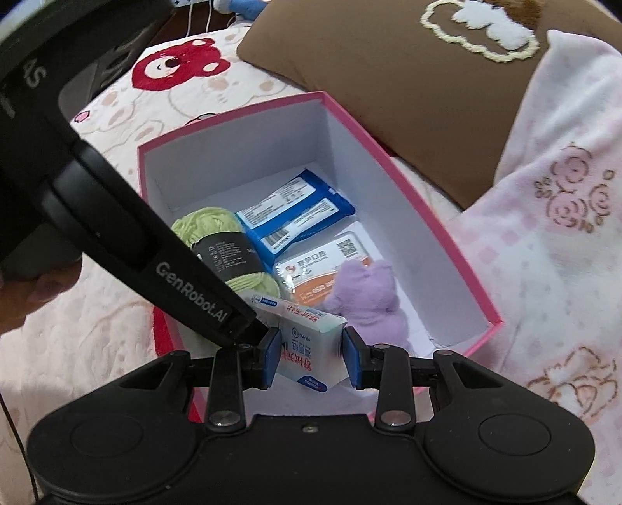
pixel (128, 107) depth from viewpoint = 16 inches
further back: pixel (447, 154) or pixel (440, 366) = pixel (447, 154)
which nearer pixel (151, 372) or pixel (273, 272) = pixel (151, 372)
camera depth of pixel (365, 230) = 12 inches
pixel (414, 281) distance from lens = 10 inches
